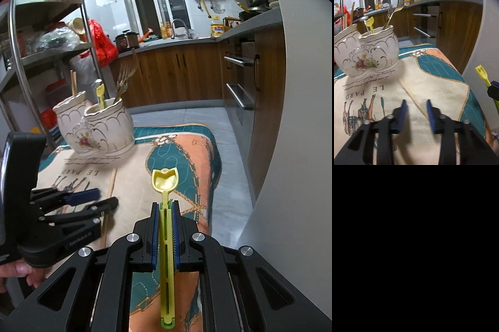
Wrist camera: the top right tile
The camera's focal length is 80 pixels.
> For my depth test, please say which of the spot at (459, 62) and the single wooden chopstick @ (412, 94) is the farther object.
the spot at (459, 62)
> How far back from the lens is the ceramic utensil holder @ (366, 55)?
12.8 centimetres
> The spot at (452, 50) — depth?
46.9 centimetres
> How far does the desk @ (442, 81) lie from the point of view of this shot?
15.7 centimetres
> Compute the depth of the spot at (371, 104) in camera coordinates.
12.4 centimetres
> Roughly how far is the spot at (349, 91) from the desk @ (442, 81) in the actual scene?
22.3 centimetres
